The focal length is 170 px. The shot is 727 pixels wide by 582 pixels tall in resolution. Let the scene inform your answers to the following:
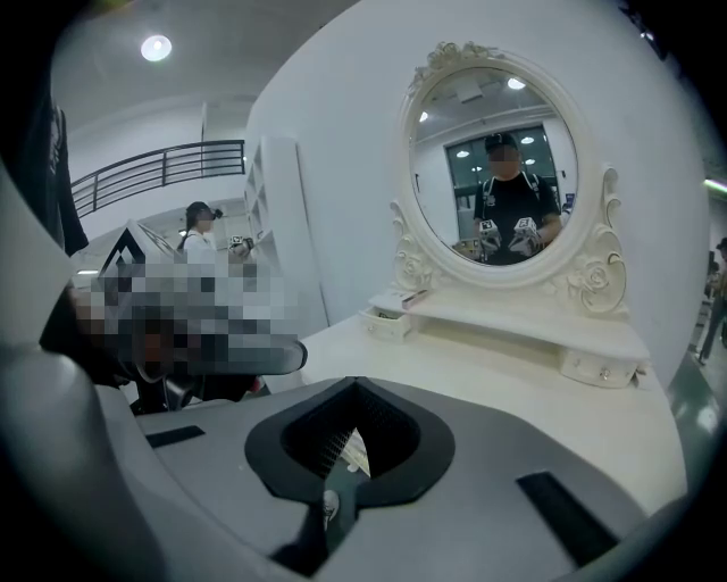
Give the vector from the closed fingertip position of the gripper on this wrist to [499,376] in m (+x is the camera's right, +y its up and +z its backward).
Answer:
(0.292, -0.124, -0.175)

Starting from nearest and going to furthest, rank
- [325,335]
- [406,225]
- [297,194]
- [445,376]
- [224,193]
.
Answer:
1. [445,376]
2. [406,225]
3. [325,335]
4. [297,194]
5. [224,193]

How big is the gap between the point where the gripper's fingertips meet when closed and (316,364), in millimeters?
387

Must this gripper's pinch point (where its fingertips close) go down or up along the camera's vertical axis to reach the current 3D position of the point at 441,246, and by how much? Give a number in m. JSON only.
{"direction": "up", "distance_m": 0.191}

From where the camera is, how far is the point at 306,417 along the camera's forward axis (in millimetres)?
60

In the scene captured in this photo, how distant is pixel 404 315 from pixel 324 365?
26.6 centimetres

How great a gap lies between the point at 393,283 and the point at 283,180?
3.219ft

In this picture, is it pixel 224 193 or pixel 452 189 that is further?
pixel 224 193

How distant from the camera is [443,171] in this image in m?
0.417

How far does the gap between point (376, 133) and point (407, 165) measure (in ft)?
0.810

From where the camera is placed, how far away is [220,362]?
0.091m

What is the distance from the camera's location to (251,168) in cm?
108.9

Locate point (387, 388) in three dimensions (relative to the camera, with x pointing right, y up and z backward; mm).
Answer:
(14, -56, -91)

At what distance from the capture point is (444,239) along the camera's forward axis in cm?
48.1

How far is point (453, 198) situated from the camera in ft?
1.403

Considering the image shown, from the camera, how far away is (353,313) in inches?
38.47

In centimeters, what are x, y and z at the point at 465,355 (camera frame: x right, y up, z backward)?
(25.2, -15.5, -37.3)

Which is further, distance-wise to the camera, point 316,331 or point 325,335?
point 316,331

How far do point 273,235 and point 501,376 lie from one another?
48.05 inches

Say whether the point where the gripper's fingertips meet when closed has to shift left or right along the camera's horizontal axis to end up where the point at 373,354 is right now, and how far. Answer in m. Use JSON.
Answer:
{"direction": "right", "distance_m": 0.034}

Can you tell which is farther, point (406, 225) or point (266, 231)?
point (266, 231)

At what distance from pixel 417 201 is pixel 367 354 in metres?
0.491

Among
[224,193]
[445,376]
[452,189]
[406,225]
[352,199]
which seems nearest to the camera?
[445,376]

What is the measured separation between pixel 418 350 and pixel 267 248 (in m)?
1.392

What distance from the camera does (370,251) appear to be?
2.461 ft

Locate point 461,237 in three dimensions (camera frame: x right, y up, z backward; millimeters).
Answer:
(286, 161, -444)

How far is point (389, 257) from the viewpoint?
0.681 m
